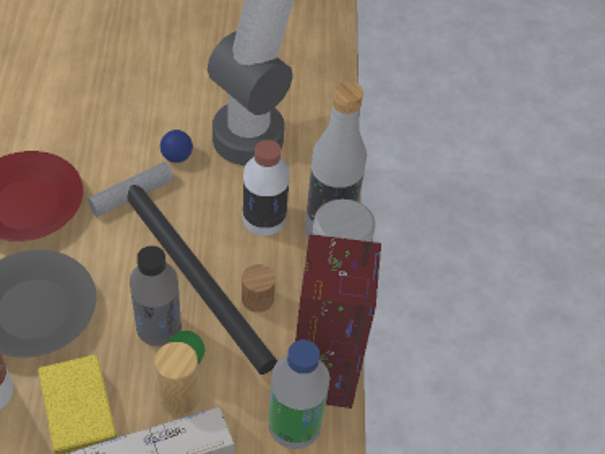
1. Check whether the distance from the camera to point column 44, row 93 exceeds 3 m.
no
2. Need depth of the bottle @ column 265, row 190 from the camera. [metres]
About 1.09 m.
3. Looking at this photo, what's the depth of the box @ column 339, row 308? [metres]
Approximately 0.87 m.
4. Give me the depth of point column 458, row 417. [metres]
1.85 m or so.
5. How far do you reckon the bottle @ column 265, row 190 is from the box @ column 339, row 308? [metres]
Around 0.26 m, point to point.
6. How far is point column 372, row 402 from point column 458, row 417? [metres]
Roughly 0.17 m in a straight line.
7. Is it point column 514, row 287 or point column 161, row 436 that's farther from the camera?
Point column 514, row 287 is the more distant one.
8. What distance is point column 568, row 386 from the camera at? [metres]
I'd say 1.91 m.
